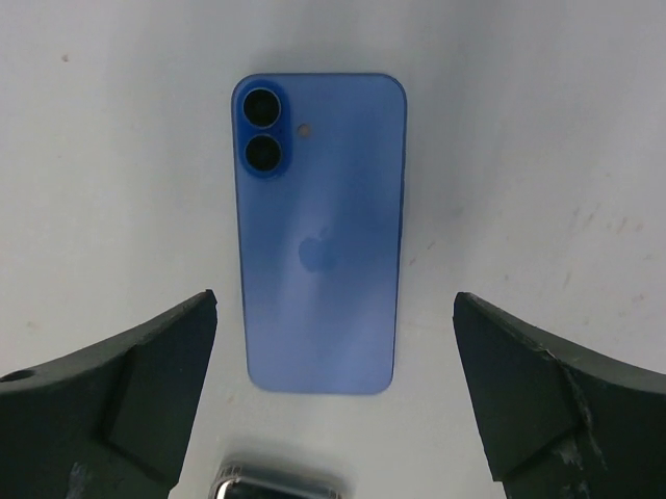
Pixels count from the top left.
Which is the far one, pixel (245, 287) or pixel (242, 50)?
Answer:
Pixel (245, 287)
Work out which of pixel (44, 180) and pixel (28, 359) is closer to the camera.
Answer:
Pixel (44, 180)
If you stretched a string from pixel (245, 287) straight to pixel (44, 180), how long would it be?
Answer:
Approx. 10.1 cm
Depth of pixel (484, 403) from the viewer?
Answer:
Approx. 11.8 cm
So is pixel (330, 50) further from the camera than 40 cm, would you say?
Answer:
No
